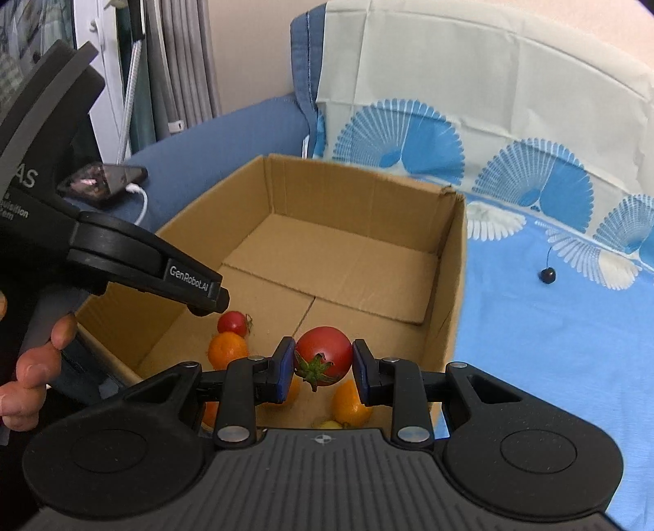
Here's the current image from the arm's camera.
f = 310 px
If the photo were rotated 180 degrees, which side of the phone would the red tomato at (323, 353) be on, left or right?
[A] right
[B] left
B
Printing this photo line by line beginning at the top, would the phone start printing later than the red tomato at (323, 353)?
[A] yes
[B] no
B
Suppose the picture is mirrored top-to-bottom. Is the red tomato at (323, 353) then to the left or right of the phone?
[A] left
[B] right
B
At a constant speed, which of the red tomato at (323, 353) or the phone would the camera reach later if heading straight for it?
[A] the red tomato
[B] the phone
B
